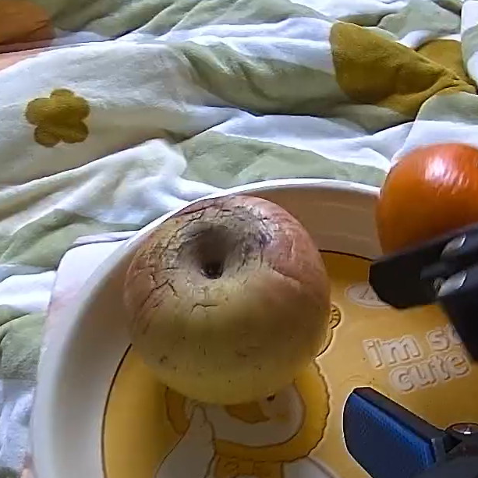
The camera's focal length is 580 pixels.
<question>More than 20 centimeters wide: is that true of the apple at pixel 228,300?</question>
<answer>no</answer>
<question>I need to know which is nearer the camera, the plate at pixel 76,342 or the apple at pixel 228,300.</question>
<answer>apple</answer>
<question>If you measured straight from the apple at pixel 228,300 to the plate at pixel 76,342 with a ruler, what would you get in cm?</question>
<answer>6.2</answer>
